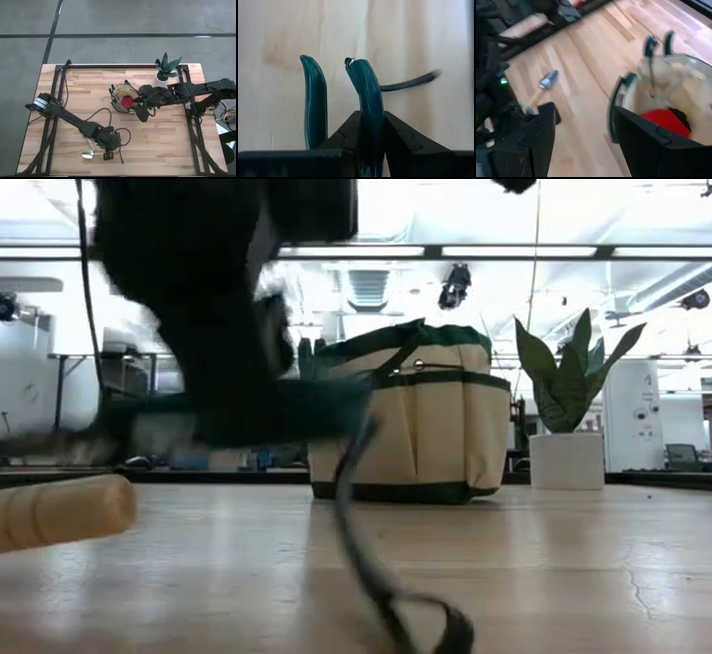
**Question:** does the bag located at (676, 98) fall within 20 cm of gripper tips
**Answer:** No.

